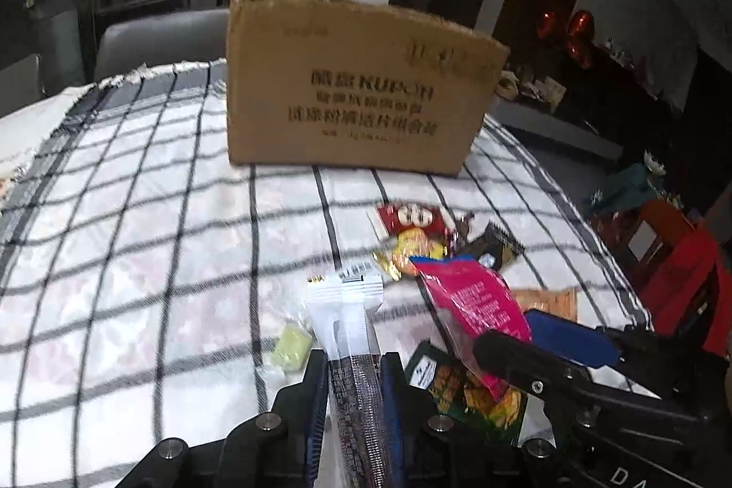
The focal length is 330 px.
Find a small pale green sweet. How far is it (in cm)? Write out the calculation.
Pixel: (291, 352)
Edges: (283, 369), (302, 328)
Apparent size = √((302 - 283)² + (369 - 328)²) = 45 px
True size ≈ 2.6 cm
Distance = focal length · true size / apparent size = 330 · 2.6 / 45 = 19.1 cm
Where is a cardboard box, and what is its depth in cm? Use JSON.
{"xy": [332, 82], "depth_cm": 22.4}
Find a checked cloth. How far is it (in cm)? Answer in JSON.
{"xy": [117, 319], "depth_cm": 16.9}
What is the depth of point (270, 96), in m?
0.225
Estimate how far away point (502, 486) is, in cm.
6.3
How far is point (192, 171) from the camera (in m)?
0.264
